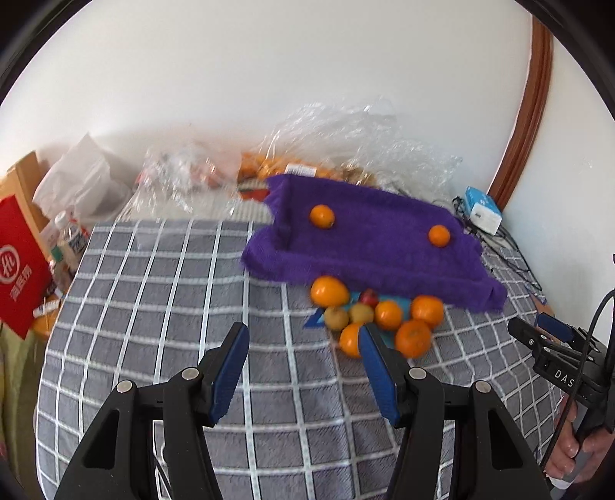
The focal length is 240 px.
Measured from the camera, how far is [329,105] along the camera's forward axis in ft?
1.145

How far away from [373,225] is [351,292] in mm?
152

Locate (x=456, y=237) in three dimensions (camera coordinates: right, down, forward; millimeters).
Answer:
(275, -52, 362)

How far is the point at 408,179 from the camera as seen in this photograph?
44.5 cm

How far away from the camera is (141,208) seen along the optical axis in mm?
278

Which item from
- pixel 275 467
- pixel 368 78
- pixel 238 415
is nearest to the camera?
pixel 275 467

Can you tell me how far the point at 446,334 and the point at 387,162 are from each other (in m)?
0.358

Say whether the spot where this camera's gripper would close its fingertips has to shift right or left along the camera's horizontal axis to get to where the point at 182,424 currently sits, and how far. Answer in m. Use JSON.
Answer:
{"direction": "left", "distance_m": 0.034}

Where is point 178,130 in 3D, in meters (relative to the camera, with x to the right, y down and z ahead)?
(-0.276, -0.298, 0.402)

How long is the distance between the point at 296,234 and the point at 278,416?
0.229 metres

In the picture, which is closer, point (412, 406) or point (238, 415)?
point (412, 406)

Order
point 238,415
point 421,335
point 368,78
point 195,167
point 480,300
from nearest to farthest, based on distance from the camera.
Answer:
1. point 238,415
2. point 421,335
3. point 480,300
4. point 195,167
5. point 368,78

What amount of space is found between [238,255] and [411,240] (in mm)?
269

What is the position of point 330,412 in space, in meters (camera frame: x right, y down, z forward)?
(0.023, 0.124, 0.173)

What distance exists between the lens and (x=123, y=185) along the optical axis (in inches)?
16.28

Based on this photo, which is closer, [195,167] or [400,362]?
[400,362]

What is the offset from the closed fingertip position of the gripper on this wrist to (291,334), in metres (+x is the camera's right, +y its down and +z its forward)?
(-0.012, 0.032, 0.094)

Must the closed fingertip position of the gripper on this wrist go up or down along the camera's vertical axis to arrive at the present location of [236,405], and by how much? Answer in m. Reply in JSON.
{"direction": "down", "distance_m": 0.080}

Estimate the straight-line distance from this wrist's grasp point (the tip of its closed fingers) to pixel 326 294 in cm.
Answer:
11.0

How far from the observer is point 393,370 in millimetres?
76

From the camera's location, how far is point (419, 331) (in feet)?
0.697

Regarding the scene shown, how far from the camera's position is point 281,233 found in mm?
276

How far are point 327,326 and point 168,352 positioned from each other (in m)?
0.160

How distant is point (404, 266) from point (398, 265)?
11 millimetres

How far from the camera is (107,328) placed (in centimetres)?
18.0

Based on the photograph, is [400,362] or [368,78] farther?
[368,78]

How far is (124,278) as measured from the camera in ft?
0.743
